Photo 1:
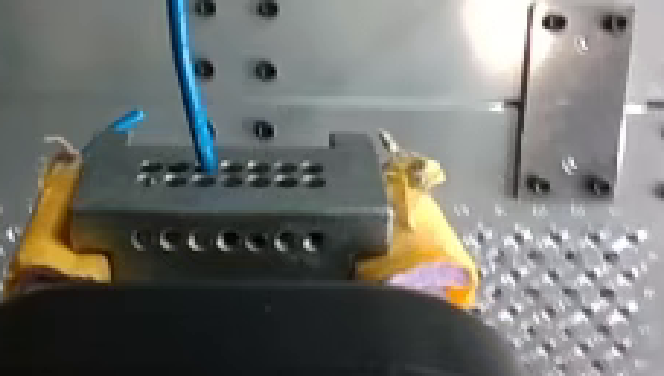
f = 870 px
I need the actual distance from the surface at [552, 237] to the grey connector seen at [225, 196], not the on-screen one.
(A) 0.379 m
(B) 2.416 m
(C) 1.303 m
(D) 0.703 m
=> (A)
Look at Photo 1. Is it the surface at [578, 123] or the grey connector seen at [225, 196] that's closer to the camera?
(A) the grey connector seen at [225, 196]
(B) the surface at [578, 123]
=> (A)
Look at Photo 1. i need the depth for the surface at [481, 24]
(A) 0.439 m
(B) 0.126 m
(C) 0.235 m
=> (A)
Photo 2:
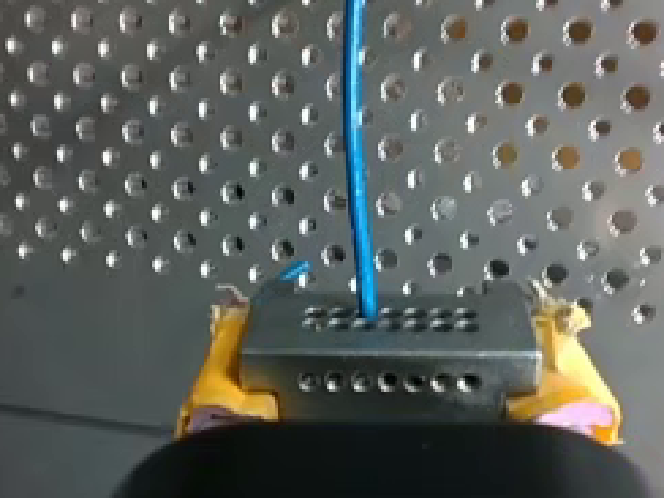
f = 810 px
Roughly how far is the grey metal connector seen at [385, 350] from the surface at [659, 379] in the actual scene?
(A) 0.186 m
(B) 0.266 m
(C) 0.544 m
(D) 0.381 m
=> (A)
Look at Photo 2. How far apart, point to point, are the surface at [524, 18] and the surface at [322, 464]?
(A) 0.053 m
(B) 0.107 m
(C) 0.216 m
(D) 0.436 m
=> (C)
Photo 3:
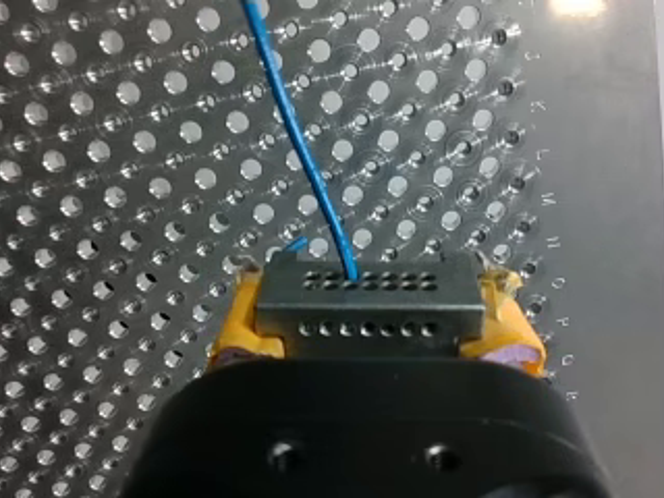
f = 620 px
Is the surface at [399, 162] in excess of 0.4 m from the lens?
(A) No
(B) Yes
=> (A)
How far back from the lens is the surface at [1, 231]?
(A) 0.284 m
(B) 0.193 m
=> (A)
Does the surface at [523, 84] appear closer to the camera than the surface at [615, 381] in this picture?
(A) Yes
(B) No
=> (A)
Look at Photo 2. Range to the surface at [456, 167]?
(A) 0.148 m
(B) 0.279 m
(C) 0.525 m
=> (B)
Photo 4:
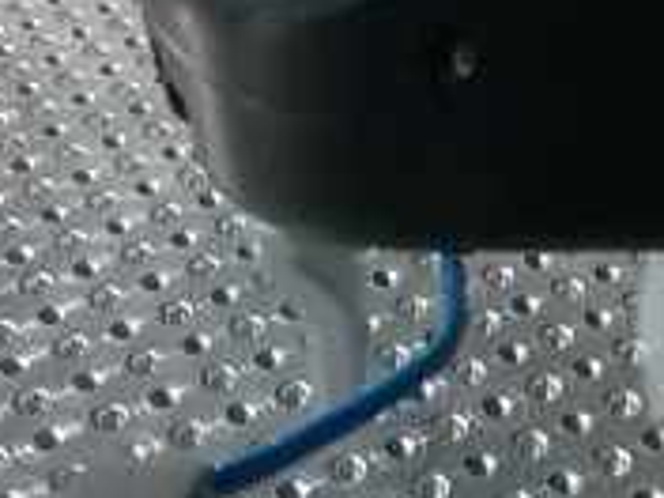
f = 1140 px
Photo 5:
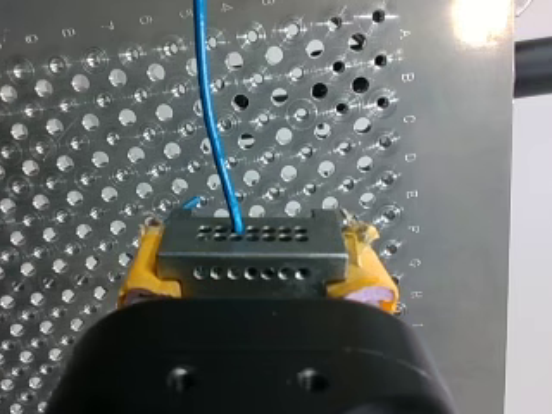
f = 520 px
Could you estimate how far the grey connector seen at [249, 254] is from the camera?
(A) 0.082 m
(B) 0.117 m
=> (B)
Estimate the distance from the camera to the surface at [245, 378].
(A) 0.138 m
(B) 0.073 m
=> (B)
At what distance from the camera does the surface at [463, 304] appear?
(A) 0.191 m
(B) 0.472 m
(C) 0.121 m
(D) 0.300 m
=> (D)
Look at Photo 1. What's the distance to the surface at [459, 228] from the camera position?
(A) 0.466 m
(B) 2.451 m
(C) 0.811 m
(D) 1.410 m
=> (A)
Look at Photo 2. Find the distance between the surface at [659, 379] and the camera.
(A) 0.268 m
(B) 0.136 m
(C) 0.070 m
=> (A)
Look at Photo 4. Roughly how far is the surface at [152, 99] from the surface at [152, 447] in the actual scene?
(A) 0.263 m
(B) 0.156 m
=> (B)
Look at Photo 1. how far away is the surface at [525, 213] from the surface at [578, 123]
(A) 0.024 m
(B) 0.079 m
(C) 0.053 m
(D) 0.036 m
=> (C)
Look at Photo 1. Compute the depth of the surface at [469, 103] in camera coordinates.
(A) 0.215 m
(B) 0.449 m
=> (B)
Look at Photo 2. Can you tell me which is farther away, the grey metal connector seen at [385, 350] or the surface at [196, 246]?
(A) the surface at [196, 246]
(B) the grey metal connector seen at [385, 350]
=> (A)
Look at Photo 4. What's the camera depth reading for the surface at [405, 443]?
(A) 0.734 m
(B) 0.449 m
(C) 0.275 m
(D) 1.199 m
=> (C)
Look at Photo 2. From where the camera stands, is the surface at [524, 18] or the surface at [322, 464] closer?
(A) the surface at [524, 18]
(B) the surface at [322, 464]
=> (B)
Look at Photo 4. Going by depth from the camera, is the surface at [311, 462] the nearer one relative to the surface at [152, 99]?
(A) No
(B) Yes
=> (B)
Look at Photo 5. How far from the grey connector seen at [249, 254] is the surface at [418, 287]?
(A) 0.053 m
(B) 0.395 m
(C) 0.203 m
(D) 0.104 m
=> (C)
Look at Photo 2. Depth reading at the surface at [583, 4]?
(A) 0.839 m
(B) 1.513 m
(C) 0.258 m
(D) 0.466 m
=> (C)
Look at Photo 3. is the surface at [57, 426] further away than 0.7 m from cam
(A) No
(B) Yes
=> (A)
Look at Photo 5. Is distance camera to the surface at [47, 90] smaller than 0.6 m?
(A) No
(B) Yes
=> (B)
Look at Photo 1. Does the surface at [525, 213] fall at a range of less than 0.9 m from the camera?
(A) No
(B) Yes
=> (B)
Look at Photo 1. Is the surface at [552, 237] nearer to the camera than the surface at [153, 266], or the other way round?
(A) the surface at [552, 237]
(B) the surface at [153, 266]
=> (B)
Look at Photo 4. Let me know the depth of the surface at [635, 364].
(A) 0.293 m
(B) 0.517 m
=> (A)
